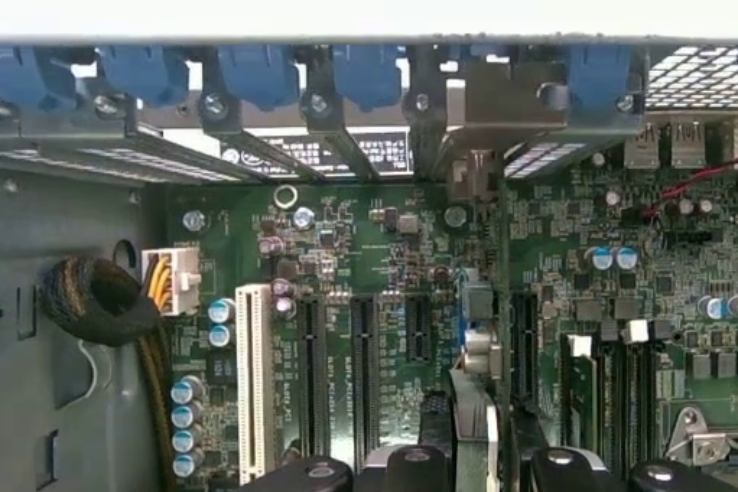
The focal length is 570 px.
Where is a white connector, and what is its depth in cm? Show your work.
Location: (252, 297)
Opposite edges: (237, 384), (271, 383)
Apparent span = sqrt((271 - 237)**2 + (384 - 383)**2) = 34 px
Real span ~ 1.2 cm
Distance = focal length * real span / apparent span = 570 * 1.2 / 34 = 20.1 cm
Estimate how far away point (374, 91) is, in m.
0.105
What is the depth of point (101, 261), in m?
0.174
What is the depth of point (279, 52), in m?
0.098
